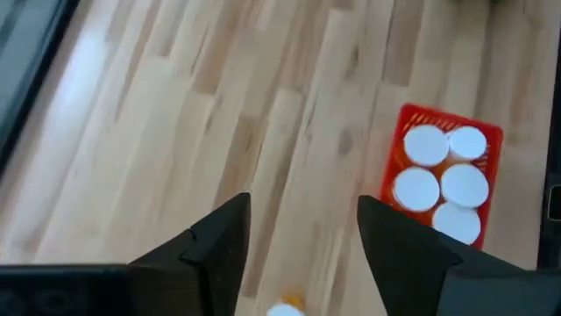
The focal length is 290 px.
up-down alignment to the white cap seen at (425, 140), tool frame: Down by 1.2in.
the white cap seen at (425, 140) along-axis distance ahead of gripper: 8.0in.
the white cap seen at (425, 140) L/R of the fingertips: Right.
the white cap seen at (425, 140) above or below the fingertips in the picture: Above.
